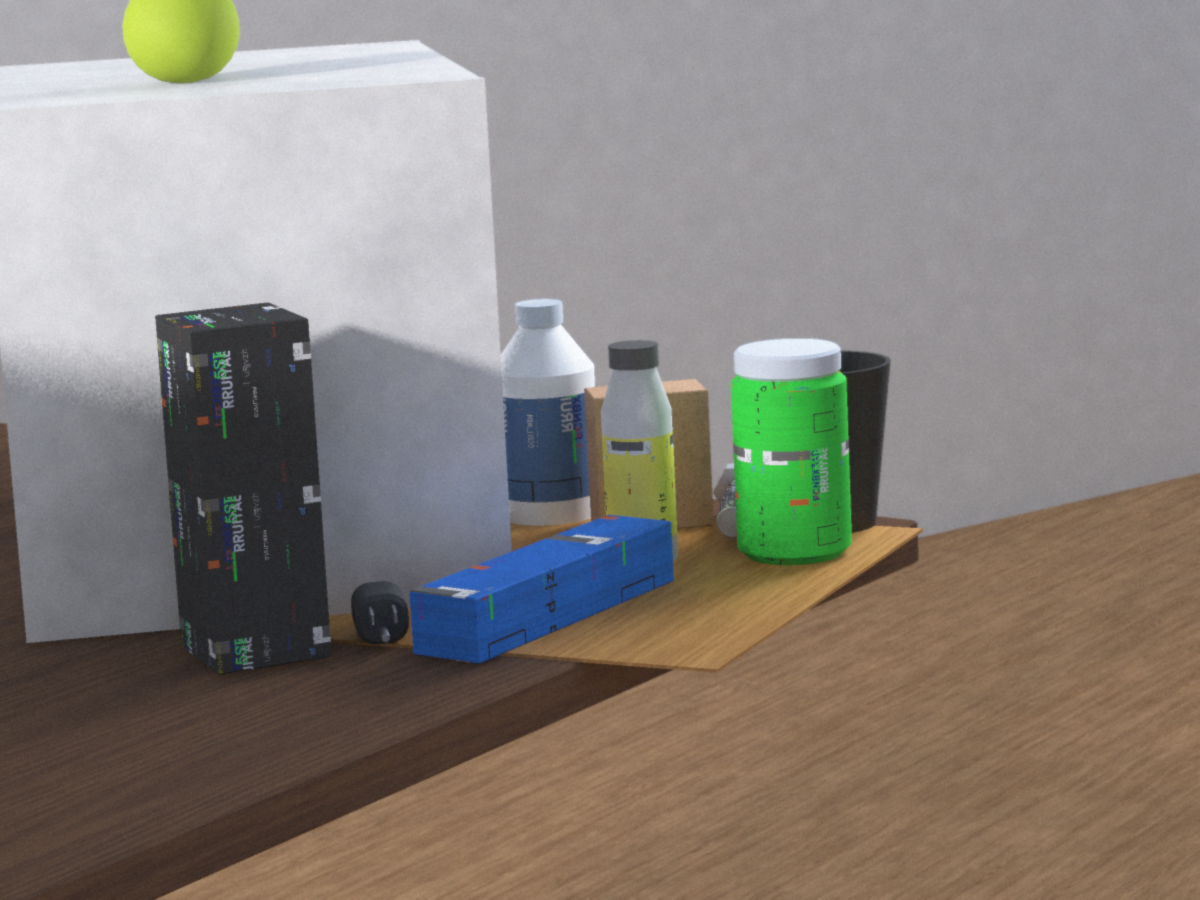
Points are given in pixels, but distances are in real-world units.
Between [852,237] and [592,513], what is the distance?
11.607 ft

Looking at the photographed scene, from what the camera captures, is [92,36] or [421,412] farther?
[92,36]

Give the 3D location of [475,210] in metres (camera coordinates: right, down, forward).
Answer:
(-0.071, -0.136, 1.793)

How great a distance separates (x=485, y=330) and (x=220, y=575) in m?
0.221

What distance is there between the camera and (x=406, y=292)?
1795mm

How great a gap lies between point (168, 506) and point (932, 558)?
3.830 meters

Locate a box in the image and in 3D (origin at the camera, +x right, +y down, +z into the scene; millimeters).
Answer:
(540,588), at (-33, 76, 1747)

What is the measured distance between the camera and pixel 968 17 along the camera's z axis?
5584 millimetres

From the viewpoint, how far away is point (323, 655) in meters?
1.732

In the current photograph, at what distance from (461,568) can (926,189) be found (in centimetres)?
384.4

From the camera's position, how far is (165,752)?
1581mm

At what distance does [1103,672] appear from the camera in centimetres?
478.6

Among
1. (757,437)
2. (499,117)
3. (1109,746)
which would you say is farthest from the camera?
(499,117)

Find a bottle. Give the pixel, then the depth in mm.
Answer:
[638, 437], 1885 mm

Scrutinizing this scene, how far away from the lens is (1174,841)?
13.197 ft

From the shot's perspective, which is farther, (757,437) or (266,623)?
(757,437)

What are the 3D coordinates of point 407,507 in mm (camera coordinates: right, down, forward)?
(-111, 33, 1820)

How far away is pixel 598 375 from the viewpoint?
522.2 cm

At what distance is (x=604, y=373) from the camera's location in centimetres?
522.9
